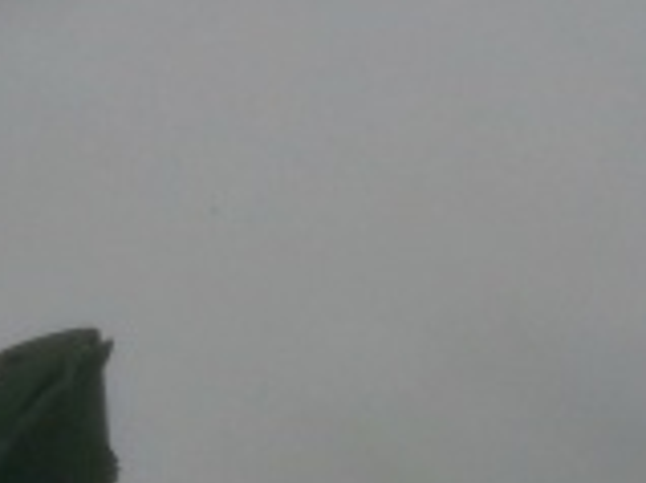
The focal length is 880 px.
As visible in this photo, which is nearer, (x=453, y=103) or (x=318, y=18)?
(x=453, y=103)

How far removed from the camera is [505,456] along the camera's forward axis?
202 mm

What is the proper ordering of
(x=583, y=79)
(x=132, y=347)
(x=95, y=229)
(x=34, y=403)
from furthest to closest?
(x=583, y=79)
(x=95, y=229)
(x=132, y=347)
(x=34, y=403)

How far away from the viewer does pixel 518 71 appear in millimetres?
315

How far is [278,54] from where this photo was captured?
1.088ft

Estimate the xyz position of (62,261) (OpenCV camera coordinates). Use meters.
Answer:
(-0.076, 0.006, 0.259)

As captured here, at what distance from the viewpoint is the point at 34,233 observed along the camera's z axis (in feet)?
0.884

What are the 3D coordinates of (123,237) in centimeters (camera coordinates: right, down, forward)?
(-5.9, -0.1, 26.5)

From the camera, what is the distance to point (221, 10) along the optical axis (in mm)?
359

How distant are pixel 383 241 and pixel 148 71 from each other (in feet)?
0.410

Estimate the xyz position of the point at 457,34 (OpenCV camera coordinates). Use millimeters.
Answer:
(50, -76, 335)

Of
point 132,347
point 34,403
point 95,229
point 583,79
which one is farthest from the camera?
point 583,79

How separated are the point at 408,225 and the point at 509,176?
0.126 feet

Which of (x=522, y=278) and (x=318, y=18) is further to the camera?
(x=318, y=18)

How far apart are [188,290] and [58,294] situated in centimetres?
3.7

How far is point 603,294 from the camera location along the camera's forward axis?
0.237 metres

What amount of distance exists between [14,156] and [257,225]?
0.302ft

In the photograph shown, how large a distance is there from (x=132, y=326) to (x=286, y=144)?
0.086 meters

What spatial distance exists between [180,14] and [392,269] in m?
0.164

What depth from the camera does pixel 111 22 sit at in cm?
35.7

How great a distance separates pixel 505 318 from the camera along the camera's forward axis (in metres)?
0.233

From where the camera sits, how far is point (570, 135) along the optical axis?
0.941 feet

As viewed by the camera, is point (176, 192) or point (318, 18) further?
point (318, 18)
